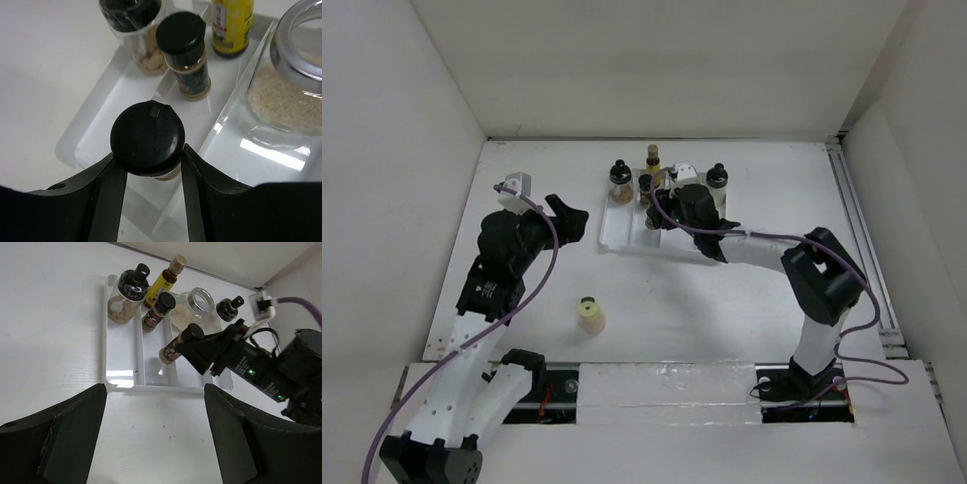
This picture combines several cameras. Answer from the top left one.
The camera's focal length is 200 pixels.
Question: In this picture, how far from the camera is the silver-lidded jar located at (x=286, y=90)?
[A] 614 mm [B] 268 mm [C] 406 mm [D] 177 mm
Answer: D

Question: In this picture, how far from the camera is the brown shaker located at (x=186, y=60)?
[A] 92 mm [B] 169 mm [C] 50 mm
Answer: B

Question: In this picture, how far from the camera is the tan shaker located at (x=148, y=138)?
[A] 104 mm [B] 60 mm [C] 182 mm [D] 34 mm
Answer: A

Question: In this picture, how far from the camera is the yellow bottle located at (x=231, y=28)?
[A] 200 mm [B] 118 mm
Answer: A

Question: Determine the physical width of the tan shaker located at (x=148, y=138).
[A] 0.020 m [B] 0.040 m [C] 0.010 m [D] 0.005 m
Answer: B

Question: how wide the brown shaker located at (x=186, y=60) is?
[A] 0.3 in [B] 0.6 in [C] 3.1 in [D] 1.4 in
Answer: D

